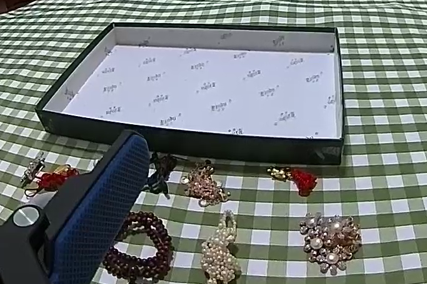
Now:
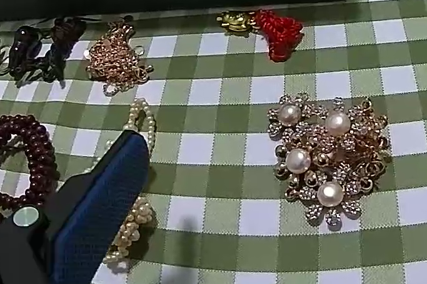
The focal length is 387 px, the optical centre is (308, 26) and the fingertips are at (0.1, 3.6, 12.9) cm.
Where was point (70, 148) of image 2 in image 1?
[180, 234]
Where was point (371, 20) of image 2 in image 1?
[353, 177]
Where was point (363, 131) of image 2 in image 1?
[348, 231]
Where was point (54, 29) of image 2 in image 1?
[154, 160]
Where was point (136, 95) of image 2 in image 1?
[222, 208]
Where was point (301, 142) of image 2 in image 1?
[317, 235]
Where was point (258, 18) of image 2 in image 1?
[292, 172]
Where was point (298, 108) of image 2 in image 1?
[316, 219]
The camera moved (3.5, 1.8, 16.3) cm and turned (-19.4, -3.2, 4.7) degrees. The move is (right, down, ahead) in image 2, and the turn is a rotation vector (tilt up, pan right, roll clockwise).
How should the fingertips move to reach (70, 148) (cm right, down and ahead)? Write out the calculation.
Same point in image 1: (180, 234)
Lens distortion: too large to triangulate
Depth ≈ 15.0 cm
Right of the camera ≈ -11.2 cm
Down from the camera ≈ 5.8 cm
Offset = (right, down, depth) - fingertips = (-11.2, 5.8, 15.0) - (0.1, 3.6, 12.9) = (-11.3, 2.2, 2.1) cm
Between the fingers? no
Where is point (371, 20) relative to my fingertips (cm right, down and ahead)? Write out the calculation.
Same point in image 1: (353, 177)
Lens distortion: too large to triangulate
Depth ≈ 19.1 cm
Right of the camera = (x - centre x) * depth / focal length = (371 - 308) * 19.1 / 387 = 3.1 cm
Down from the camera = (y - centre y) * depth / focal length = (20 - 26) * 19.1 / 387 = -0.3 cm
Offset = (right, down, depth) - fingertips = (3.1, -0.3, 19.1) - (0.1, 3.6, 12.9) = (3.0, -3.9, 6.2) cm
Between the fingers? no
